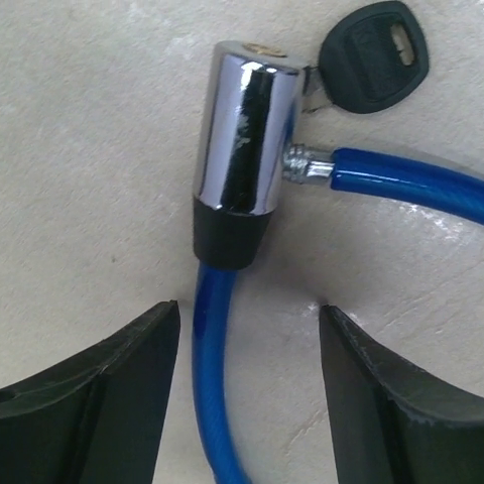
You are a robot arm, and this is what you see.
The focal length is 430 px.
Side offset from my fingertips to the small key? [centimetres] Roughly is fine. 3 cm right.
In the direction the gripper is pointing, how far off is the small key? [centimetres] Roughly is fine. Around 3 cm.
